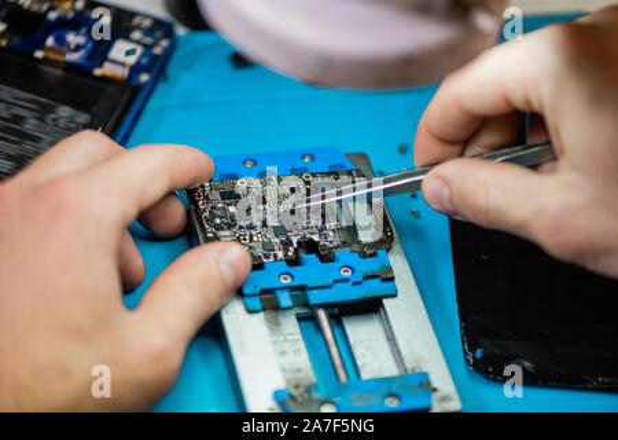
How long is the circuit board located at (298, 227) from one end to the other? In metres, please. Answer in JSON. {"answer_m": 0.069}
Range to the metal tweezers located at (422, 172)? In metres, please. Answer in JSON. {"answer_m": 0.378}
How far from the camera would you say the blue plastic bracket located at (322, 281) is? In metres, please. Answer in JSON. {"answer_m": 0.373}
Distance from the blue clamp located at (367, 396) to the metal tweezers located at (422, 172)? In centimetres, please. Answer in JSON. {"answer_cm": 7.8}
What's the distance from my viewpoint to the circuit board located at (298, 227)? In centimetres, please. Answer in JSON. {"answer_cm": 38.7}
